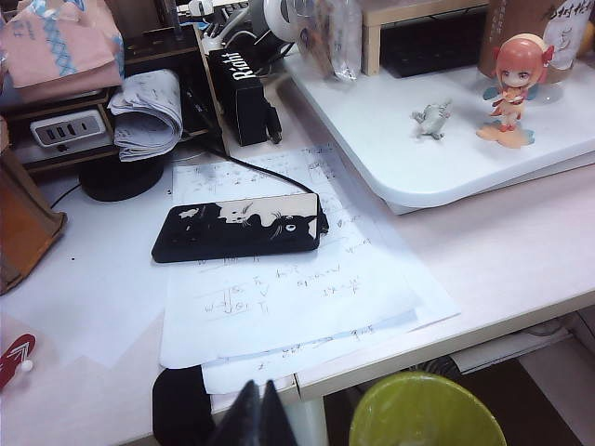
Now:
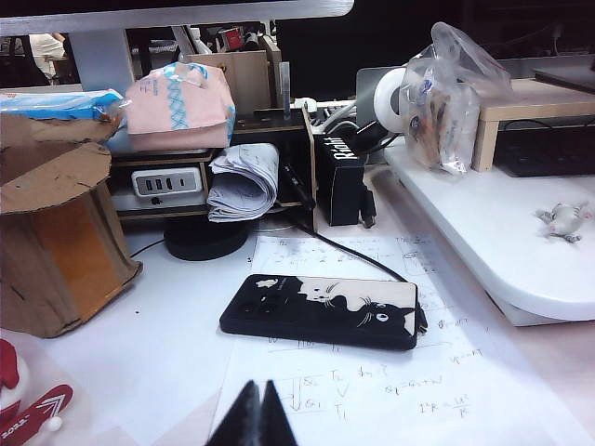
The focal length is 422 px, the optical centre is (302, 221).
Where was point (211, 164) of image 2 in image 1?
[109, 106]
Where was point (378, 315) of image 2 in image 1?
[287, 226]
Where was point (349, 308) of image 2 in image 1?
[263, 224]
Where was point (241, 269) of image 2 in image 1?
[163, 203]
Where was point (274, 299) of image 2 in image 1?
[198, 227]
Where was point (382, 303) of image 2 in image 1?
[290, 215]
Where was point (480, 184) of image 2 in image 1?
[369, 89]
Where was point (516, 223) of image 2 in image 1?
[395, 126]
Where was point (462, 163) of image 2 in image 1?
[352, 70]
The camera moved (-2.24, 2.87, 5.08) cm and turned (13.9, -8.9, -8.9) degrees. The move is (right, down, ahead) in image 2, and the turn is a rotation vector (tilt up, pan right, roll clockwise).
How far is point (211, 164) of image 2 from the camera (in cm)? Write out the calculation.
In image 1: (109, 106)
Lens distortion: small
Without the rotation = (109, 106) rotated by (-13.9, 8.9, 8.9) degrees = (200, 193)
Disparity in y = 193 - 164 = 29 px
Pixels from centre = 193 - 221 = -28 px
Depth = (focal length · move down - pixels from centre · move ahead) / disparity = (422 · 2.87 - (-28) · 5.08) / 29 = (1211.14 - (-142.24)) / 29 = 1353.38 / 29 = 46.7 cm
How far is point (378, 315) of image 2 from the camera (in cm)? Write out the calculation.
In image 1: (287, 226)
Lens distortion: small
Without the rotation = (287, 226) rotated by (-13.9, 8.9, 8.9) degrees = (345, 334)
Disparity in x = 345 - 378 = -33 px
Pixels from centre = 345 - 302 = 43 px
Depth = (focal length · move right - pixels from centre · move ahead) / disparity = (422 · (-2.24) - 43 · 5.08) / (-33) = (-945.28 - 218.44) / (-33) = -1163.72 / (-33) = 35.3 cm
